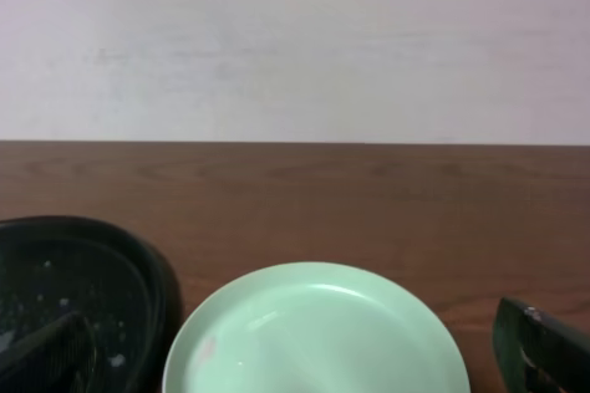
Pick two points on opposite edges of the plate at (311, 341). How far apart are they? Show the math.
Real size ≈ 18.8 cm
Edges: (176, 339), (452, 339)
Apparent size = 452 - 176 = 276 px
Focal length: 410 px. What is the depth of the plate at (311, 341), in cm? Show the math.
Distance from the camera = focal length × real size / apparent size = 410 × 18.8 / 276 = 27.9 cm
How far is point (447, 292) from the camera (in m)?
0.341
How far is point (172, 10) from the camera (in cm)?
56.7
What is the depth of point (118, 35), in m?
0.598
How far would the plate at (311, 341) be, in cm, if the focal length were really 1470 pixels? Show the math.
Distance from the camera = focal length × real size / apparent size = 1470 × 18.8 / 276 = 100.1 cm
